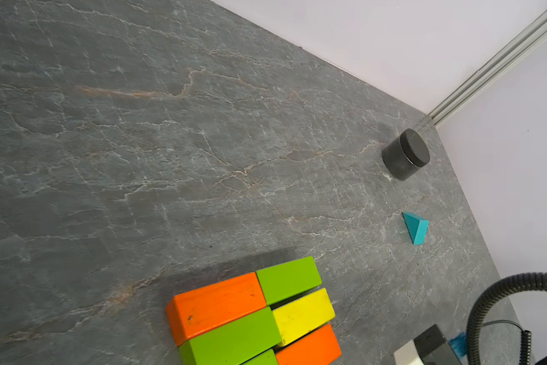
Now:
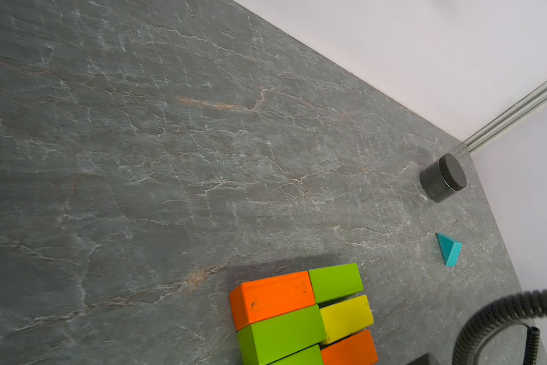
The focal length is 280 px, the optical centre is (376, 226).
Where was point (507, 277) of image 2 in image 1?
[477, 248]
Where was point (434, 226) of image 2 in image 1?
[399, 206]
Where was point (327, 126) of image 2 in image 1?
[273, 108]
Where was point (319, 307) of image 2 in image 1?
[271, 309]
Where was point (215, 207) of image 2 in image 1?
[139, 212]
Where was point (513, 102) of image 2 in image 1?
[474, 69]
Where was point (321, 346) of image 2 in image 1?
[276, 350]
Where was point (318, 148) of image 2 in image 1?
[264, 134]
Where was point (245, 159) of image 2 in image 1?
[173, 153]
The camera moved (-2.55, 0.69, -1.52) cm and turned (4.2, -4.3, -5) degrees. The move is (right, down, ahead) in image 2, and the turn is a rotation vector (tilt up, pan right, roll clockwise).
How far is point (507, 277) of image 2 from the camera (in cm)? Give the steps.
Match in image 1: (477, 248)
Lens distortion: small
Corrected for the turn = (477, 248) rotated by (-4.2, 4.3, 5) degrees = (499, 280)
Parallax in x = 499 - 507 = -8 px, too small to triangulate
Depth ≈ 64.2 cm
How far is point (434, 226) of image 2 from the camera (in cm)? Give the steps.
Match in image 1: (399, 206)
Lens distortion: small
Corrected for the turn = (399, 206) rotated by (-4.2, 4.3, 5) degrees = (421, 229)
Parallax in x = 421 - 434 = -13 px
Pixels from centre = 421 - 376 = 45 px
Depth = (focal length * move right - pixels from centre * move ahead) / parallax = (280 * (-2.55) - 45 * (-1.52)) / (-13) = (-714 - (-68.4)) / (-13) = -645.6 / (-13) = 49.7 cm
